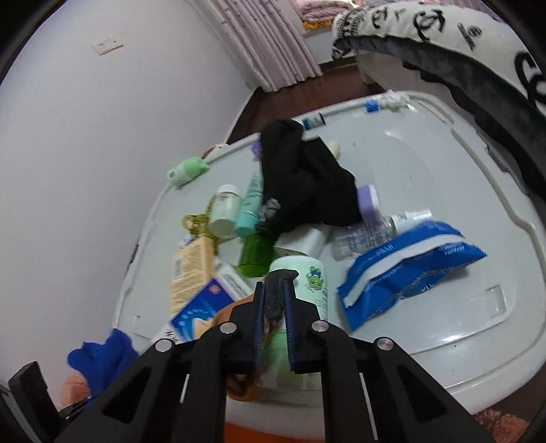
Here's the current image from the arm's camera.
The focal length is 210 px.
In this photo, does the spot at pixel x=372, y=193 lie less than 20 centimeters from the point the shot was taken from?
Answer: yes
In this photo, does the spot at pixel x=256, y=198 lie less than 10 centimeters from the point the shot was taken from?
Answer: no
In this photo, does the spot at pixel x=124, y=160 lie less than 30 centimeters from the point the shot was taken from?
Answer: no
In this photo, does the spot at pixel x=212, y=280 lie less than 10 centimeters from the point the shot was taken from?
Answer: no
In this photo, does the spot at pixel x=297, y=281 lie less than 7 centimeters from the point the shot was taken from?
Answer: no
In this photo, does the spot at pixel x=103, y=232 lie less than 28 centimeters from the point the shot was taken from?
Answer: no
